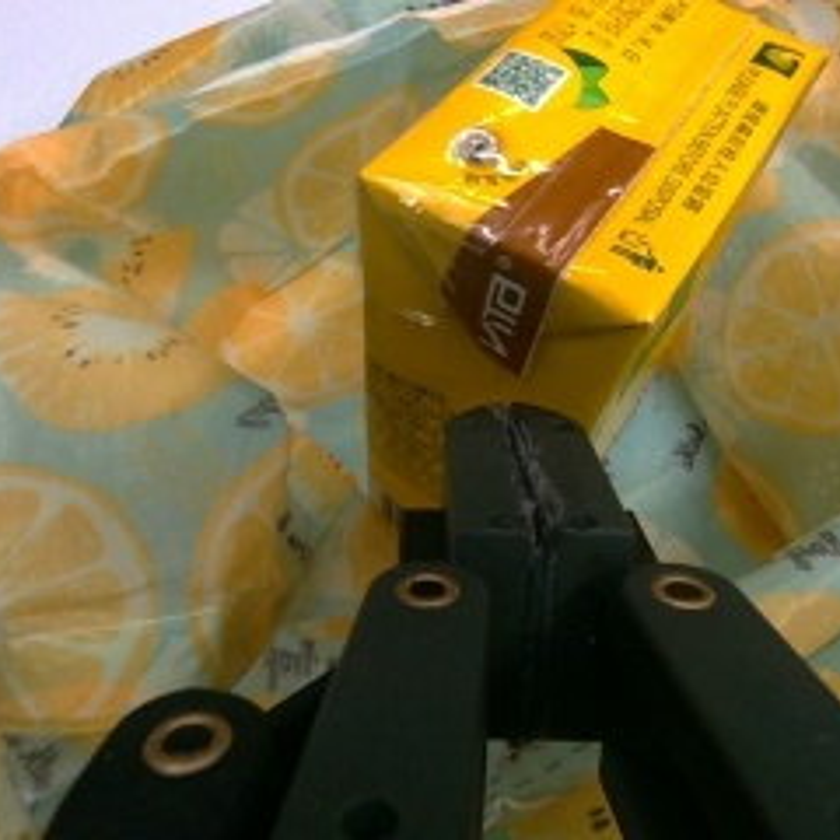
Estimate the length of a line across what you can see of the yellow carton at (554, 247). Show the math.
Actual size ≈ 4.0 cm
Endpoints: (386, 153), (673, 314)
Size in the image = √((673 - 386)² + (314 - 153)²) = 329 px
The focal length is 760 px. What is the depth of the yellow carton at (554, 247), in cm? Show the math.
Depth = focal length · actual size / size in the image = 760 · 4.0 / 329 = 9.2 cm
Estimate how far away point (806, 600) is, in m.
0.105
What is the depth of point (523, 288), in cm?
9.2
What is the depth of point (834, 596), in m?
0.106
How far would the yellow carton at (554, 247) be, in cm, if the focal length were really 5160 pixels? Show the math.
Depth = focal length · actual size / size in the image = 5160 · 4.0 / 329 = 62.7 cm
